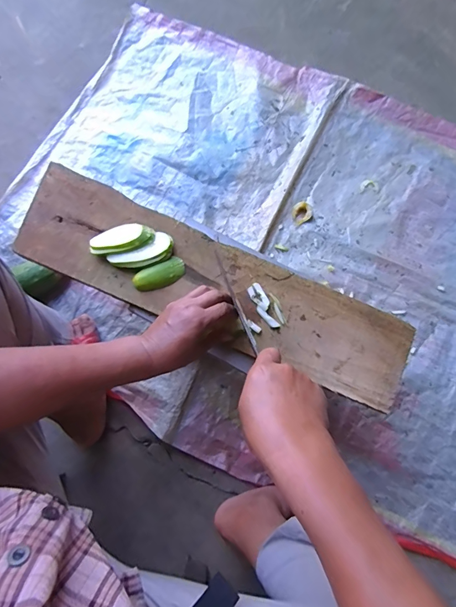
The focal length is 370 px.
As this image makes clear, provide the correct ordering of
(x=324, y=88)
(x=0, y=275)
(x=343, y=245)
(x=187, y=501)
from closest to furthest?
(x=0, y=275) → (x=187, y=501) → (x=343, y=245) → (x=324, y=88)

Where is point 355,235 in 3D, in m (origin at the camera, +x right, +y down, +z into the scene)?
(0.275, -0.148, 0.795)

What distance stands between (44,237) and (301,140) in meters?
0.607

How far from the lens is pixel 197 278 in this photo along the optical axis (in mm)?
557

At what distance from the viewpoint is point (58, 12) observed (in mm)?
974

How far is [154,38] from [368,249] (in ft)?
2.486

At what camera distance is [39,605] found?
0.201m

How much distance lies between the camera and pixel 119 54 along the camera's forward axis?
3.030 feet

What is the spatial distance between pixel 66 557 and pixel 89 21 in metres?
1.197

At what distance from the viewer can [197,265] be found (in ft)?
1.835

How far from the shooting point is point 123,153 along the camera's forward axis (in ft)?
2.782

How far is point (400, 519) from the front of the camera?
0.657m

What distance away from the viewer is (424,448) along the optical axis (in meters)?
0.689

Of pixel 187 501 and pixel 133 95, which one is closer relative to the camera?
pixel 187 501

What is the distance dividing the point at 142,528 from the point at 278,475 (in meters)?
0.511

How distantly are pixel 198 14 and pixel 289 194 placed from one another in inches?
22.96

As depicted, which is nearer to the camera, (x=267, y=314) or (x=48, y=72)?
(x=267, y=314)

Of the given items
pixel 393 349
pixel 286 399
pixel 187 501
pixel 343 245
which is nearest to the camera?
pixel 286 399

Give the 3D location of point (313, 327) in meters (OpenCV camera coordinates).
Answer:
(0.125, 0.035, 0.535)

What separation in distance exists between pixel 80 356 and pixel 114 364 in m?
0.037

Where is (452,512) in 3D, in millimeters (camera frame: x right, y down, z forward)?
(404, 375, 659)

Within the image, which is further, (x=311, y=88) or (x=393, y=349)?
(x=311, y=88)

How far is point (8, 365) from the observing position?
33.8cm
